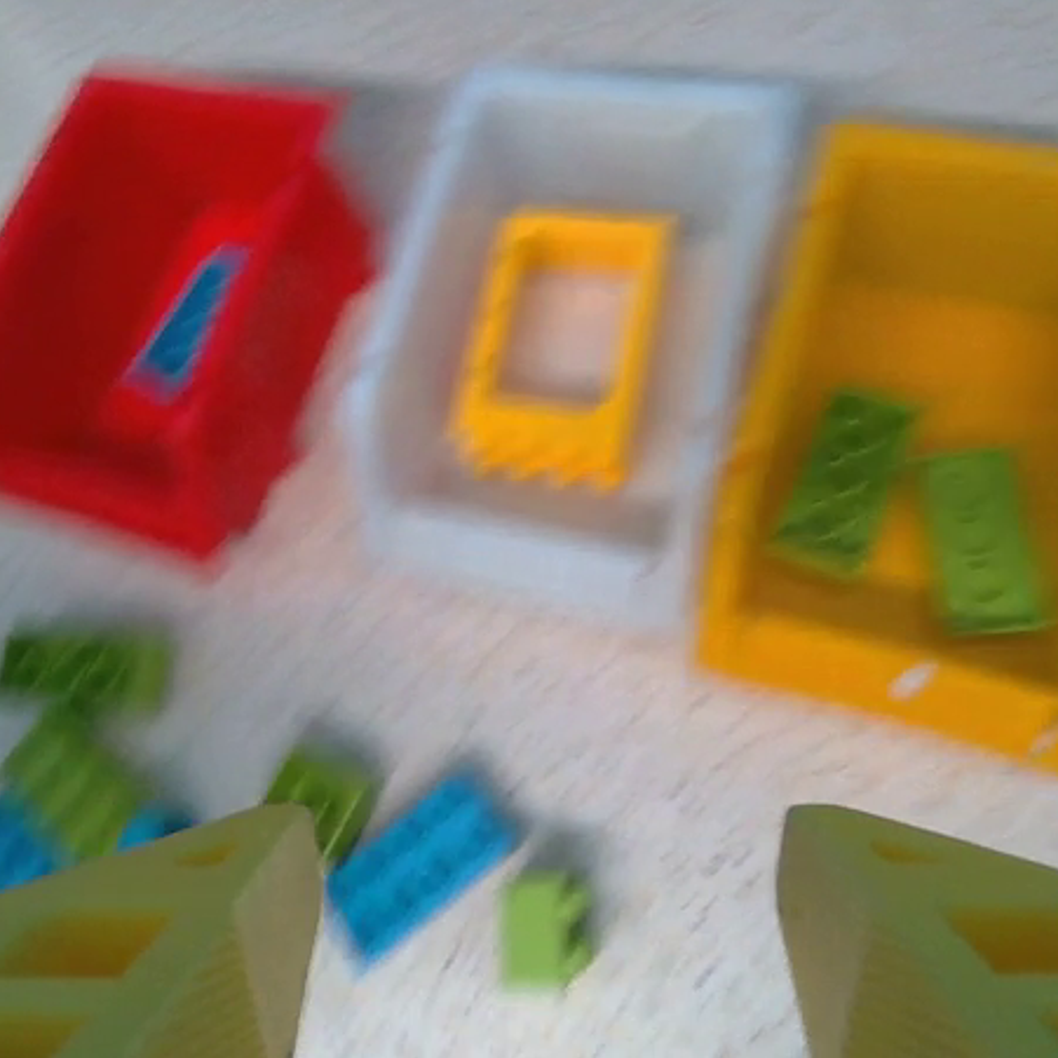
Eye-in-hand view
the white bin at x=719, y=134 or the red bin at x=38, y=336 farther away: red bin
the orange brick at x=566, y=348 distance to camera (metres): 0.375
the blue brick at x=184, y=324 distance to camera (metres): 0.387
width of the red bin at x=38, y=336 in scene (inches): 5.2
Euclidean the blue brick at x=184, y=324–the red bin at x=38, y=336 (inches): 2.2
